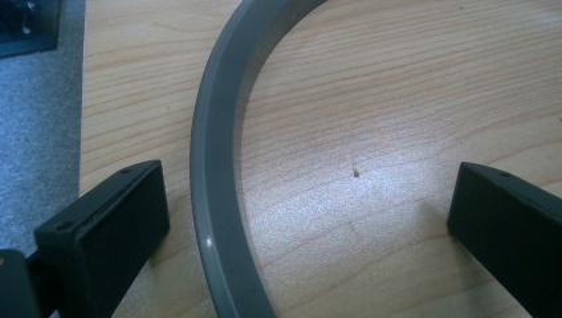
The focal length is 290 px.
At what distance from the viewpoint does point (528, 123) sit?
114 millimetres

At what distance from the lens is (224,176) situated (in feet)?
0.273

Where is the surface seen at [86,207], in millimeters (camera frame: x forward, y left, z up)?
(61, 41, -10)

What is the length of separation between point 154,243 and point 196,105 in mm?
43

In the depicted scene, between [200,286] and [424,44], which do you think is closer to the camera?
[200,286]

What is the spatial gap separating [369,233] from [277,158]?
4.1cm

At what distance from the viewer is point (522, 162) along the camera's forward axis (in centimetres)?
10.7

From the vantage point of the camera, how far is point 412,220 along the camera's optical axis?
97mm

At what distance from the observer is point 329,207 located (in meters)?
0.099

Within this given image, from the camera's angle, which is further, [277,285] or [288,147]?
[288,147]

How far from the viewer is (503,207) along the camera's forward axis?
0.223ft

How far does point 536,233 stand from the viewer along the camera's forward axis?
61 mm

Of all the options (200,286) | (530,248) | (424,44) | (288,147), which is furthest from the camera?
(424,44)

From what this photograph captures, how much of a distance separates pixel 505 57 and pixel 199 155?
0.141 metres

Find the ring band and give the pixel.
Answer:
(215, 164)

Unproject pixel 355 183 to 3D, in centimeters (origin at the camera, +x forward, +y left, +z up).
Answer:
(10.3, -2.7, -0.9)

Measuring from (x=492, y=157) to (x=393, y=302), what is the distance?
0.067m

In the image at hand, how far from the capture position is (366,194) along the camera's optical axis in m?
0.101
